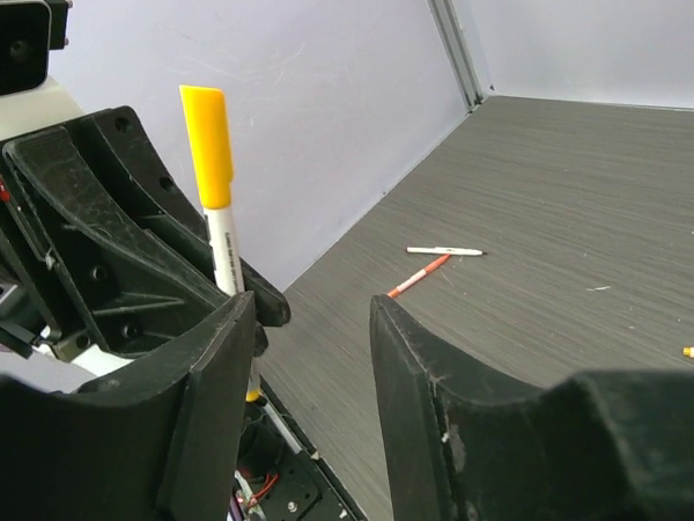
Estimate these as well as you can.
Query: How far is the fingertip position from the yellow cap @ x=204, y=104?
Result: 2.8 inches
